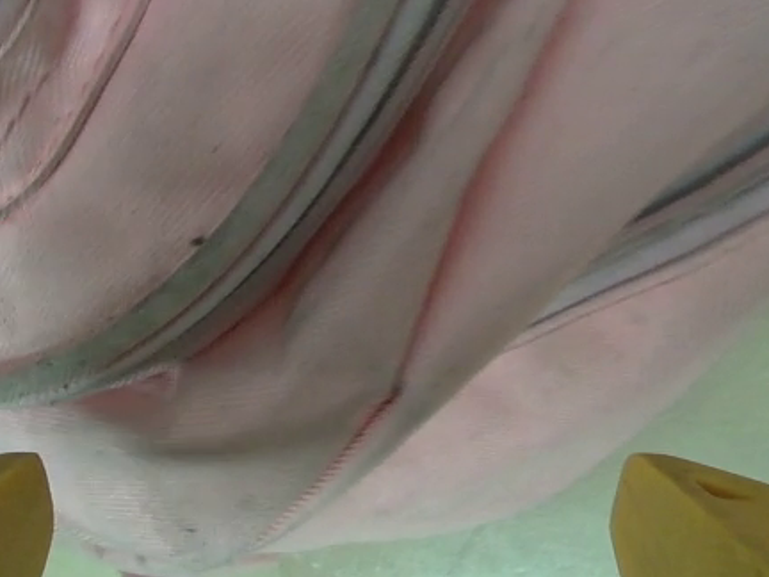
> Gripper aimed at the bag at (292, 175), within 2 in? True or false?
true
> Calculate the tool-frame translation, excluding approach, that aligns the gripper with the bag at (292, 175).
You'd move 0.2 in left and 1.6 in up.
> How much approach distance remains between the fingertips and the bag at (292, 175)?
Roughly 0.5 in ahead of the tips.
